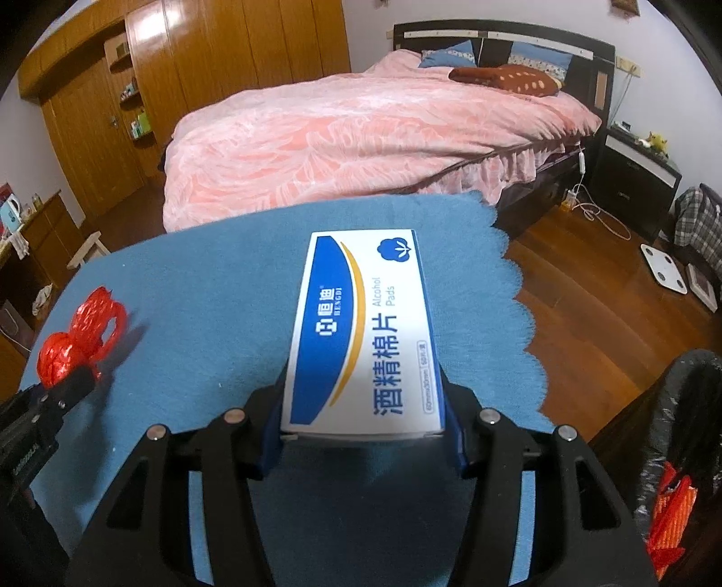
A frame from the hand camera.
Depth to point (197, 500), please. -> 9.0 centimeters
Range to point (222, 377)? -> 14.1 centimeters
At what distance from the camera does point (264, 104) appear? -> 76.3 centimeters
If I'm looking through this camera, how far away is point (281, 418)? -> 8.2 centimeters
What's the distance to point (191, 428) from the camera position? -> 12.0 centimeters
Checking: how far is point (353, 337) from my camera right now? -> 10.1 centimeters
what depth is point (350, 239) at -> 13.6 centimeters
